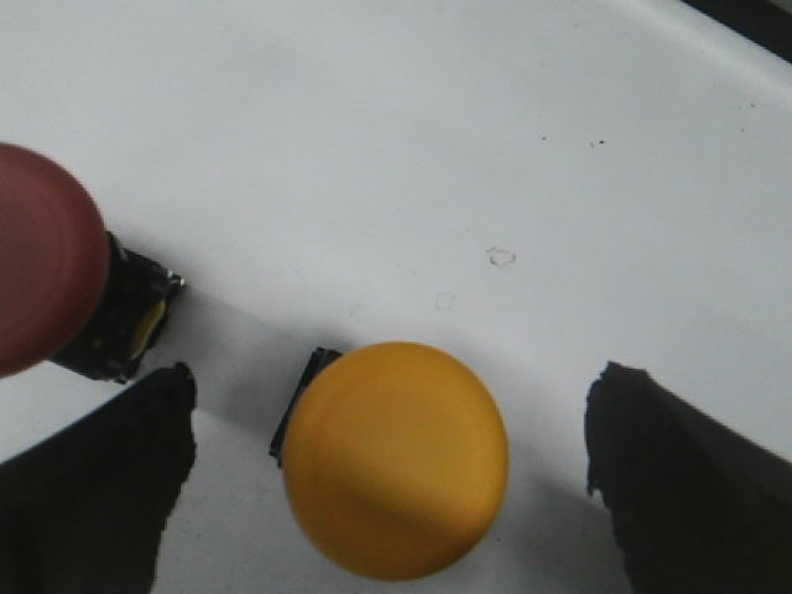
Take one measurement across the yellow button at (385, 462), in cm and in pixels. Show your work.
Physical size ≈ 3.9 cm
Endpoints: (284, 477), (508, 445)
Size in pixels = √((508 − 284)² + (477 − 445)²) = 226 px
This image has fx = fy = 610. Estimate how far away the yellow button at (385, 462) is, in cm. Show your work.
Distance from the camera = focal length × physical size / size in pixels = 610 × 3.9 / 226 = 10.5 cm
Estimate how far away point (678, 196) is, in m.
0.206
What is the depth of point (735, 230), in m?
0.208
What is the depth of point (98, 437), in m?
0.081
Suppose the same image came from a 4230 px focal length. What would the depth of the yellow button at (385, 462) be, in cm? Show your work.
Distance from the camera = focal length × physical size / size in pixels = 4230 × 3.9 / 226 = 73.0 cm
